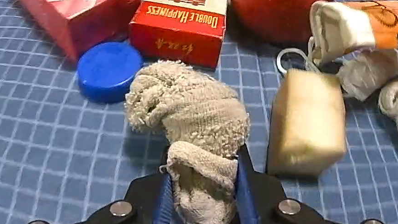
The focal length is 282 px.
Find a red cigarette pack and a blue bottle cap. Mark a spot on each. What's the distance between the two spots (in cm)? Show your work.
Red cigarette pack: pixel (183, 15), depth: about 16.8 cm
Blue bottle cap: pixel (110, 72), depth: about 14.8 cm
Gap across the image: about 5.3 cm
Depth gap = 16.8 - 14.8 = 2.0 cm
Distance = sqrt(gap across the image^2 + depth gap^2) = sqrt(5.3^2 + 2.0^2) = 5.7 cm
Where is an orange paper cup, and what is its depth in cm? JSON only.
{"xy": [373, 26], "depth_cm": 13.0}
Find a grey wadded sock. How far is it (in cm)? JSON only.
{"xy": [190, 120], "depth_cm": 11.0}
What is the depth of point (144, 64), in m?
0.169
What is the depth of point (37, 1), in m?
0.161
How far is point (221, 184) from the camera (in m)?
0.104
